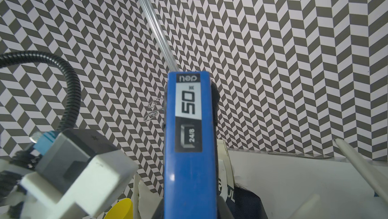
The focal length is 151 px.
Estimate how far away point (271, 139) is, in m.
0.537
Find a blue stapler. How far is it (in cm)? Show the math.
Position in the image: (189, 165)
Edges: (165, 159), (215, 159)
Span in pixels = 215 - 165 = 50 px
True span ≈ 2.3 cm
Depth = focal length * true span / span in pixels = 151 * 2.3 / 50 = 6.9 cm
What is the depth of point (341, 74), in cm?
34.6
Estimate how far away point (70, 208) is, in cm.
8.4
